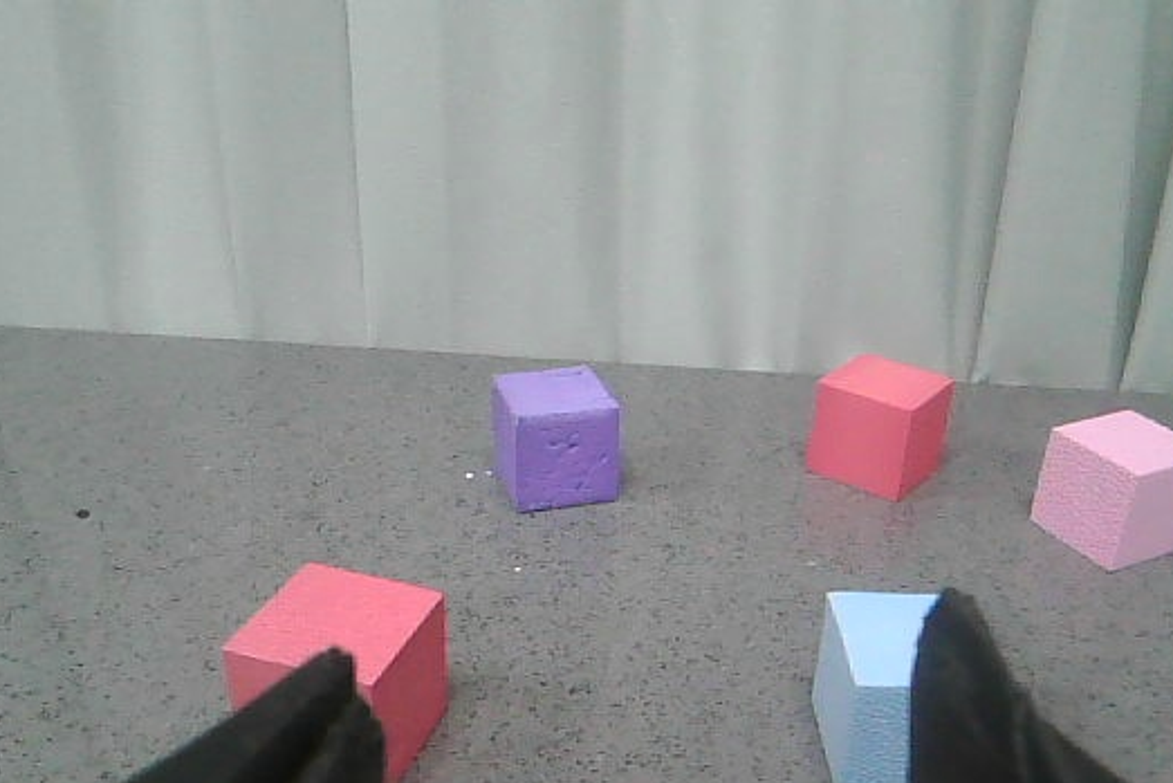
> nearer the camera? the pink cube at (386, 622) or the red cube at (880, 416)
pink cube
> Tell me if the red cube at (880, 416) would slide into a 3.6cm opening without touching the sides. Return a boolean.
False
